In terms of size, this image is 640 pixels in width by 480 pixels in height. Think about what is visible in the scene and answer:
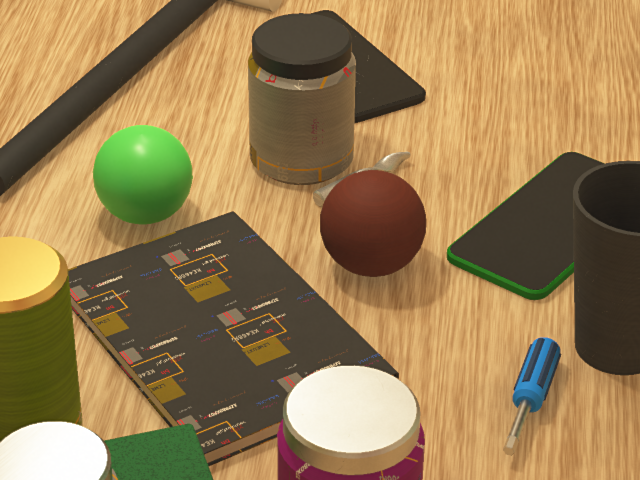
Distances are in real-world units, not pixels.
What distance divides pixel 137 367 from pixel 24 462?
0.231 m

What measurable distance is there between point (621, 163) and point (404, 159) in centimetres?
23.0

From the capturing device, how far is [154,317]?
1.110 m

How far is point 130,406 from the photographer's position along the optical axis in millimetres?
1060

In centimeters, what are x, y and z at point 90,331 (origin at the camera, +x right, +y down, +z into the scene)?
(-14.3, 5.7, 111.6)

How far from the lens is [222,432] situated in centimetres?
102.6

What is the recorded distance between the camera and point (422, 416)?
105.5cm

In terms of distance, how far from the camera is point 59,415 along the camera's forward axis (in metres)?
1.001

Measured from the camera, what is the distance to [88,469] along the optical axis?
33.10 inches

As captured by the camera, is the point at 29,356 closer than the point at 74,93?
Yes

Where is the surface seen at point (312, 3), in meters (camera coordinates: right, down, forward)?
(-0.006, -0.193, 1.457)

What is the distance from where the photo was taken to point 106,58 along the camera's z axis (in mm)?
1336

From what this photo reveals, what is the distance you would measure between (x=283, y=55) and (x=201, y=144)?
0.414ft

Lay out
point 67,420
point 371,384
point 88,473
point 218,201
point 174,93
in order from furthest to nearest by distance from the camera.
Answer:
point 174,93
point 218,201
point 67,420
point 371,384
point 88,473

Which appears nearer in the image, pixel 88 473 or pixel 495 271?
pixel 88 473

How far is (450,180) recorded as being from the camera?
1254 mm

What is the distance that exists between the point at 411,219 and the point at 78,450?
0.345 metres
